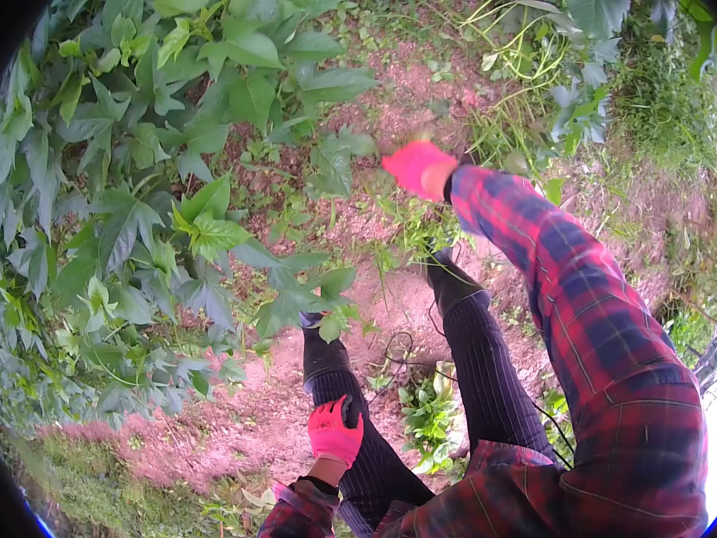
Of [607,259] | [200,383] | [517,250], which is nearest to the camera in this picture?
[607,259]

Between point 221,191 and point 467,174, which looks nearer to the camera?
point 221,191

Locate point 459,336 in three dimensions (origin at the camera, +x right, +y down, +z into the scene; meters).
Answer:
(0.208, 0.141, 0.533)

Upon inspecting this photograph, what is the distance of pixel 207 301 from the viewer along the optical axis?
0.401 meters

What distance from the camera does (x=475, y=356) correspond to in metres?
0.436

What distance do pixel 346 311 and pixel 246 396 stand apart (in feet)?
2.366

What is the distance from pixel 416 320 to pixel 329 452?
612 mm

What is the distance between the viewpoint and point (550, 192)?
0.452m

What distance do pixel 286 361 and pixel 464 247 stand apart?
0.741 metres

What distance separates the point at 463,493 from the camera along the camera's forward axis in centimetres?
18.6

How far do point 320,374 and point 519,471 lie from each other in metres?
0.537

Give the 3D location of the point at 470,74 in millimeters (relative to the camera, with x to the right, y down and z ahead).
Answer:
(238, -431, 458)

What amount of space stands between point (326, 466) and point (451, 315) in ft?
1.384

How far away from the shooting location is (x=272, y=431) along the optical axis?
97.6 cm

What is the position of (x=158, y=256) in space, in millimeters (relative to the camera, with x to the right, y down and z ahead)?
(-258, -15, 286)

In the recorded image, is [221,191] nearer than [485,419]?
Yes

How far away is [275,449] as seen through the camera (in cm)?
96.4

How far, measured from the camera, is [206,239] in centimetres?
28.3

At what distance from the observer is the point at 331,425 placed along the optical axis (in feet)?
1.353

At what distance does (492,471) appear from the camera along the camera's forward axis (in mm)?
199

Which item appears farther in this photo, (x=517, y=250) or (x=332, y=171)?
(x=332, y=171)

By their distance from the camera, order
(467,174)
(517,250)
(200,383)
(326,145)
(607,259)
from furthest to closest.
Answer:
(200,383), (326,145), (467,174), (517,250), (607,259)

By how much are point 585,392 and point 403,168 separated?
1.312 ft
